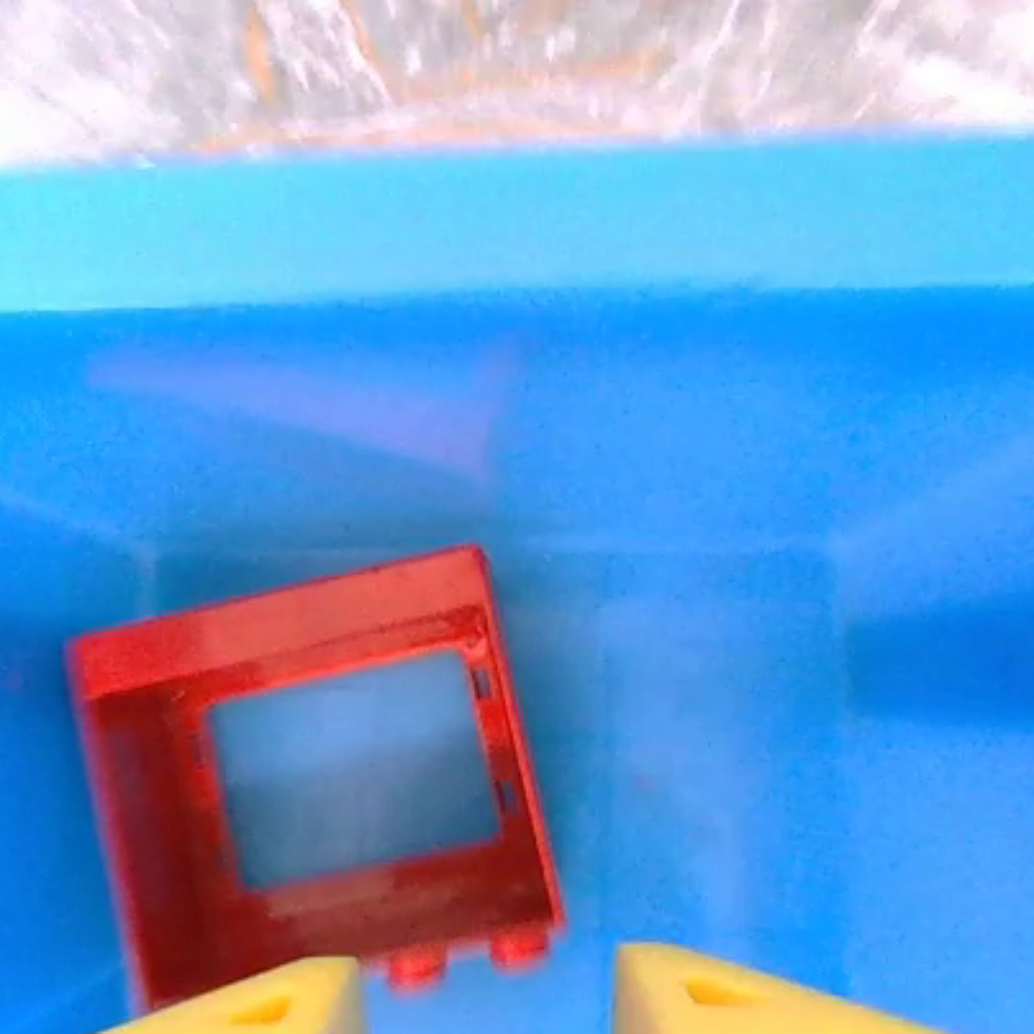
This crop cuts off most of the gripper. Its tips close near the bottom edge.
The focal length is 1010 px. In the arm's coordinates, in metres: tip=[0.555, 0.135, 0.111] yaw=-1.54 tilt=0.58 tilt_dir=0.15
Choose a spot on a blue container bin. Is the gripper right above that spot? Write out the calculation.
Blue container bin: at (901, 788)
Spot straight below the gripper: (517, 900)
Error right in the picture ≈ 0.058 m
Error up in the picture ≈ 0.015 m
Picture right, in the arm's axes = (cos(yaw), sin(yaw)) = (cos(-1.54), sin(-1.54)) = (0.031, -1.000)
Picture up, in the arm's axes = (-sin(yaw), cos(yaw)) = (1.000, 0.031)
Move = error right × picture right + error up × picture up = 0.058 × (0.031, -1.000) + 0.015 × (1.000, 0.031) = (0.017, -0.058) m
Target = tip + move = (0.555, 0.135) + (0.017, -0.058) = (0.572, 0.077) m
Length of the move = √(0.017² + (-0.058)²) = 0.060 m
Lined up (within 0.02 m)? 0.060 ≥ 0.02, so no
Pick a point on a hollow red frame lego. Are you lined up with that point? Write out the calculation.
Hollow red frame lego: at (201, 930)
Spot straight below the gripper: (517, 900)
Error right in the picture ≈ -0.055 m
Error up in the picture ≈ -0.006 m
Picture right, in the arm's axes = (cos(yaw), sin(yaw)) = (cos(-1.54), sin(-1.54)) = (0.031, -1.000)
Picture up, in the arm's axes = (-sin(yaw), cos(yaw)) = (1.000, 0.031)
Move = error right × picture right + error up × picture up = -0.055 × (0.031, -1.000) + (-0.006) × (1.000, 0.031) = (-0.008, 0.055) m
Target = tip + move = (0.555, 0.135) + (-0.008, 0.055) = (0.547, 0.190) m
Length of the move = √((-0.008)² + 0.055²) = 0.056 m
Lined up (within 0.02 m)? 0.056 ≥ 0.02, so no
